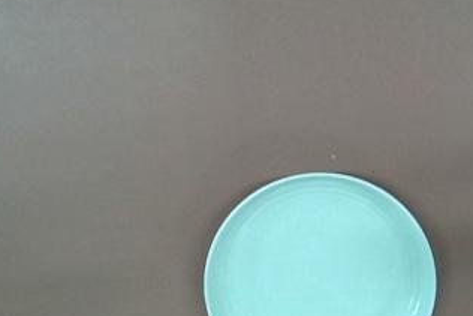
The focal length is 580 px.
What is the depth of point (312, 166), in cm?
50.3
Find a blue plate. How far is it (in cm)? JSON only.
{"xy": [321, 280], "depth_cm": 51.4}
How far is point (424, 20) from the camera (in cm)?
48.4
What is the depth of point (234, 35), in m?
0.488
